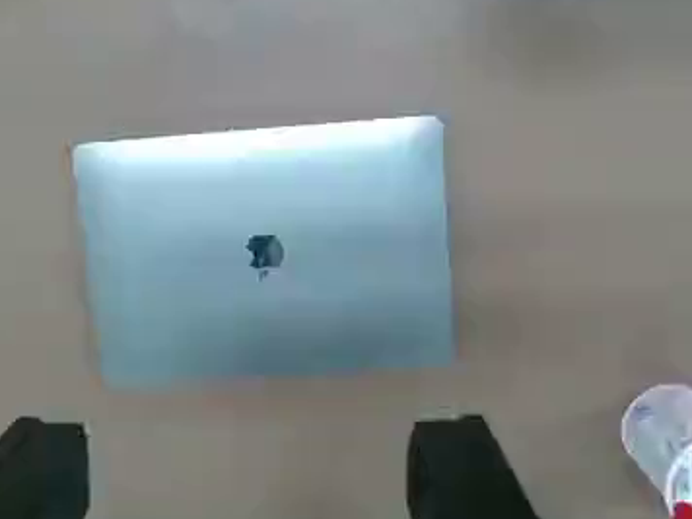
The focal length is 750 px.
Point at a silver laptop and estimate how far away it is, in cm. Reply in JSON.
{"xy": [280, 251], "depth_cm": 63.0}
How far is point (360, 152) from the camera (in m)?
0.615
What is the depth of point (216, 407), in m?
0.660
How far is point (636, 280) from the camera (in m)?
0.639
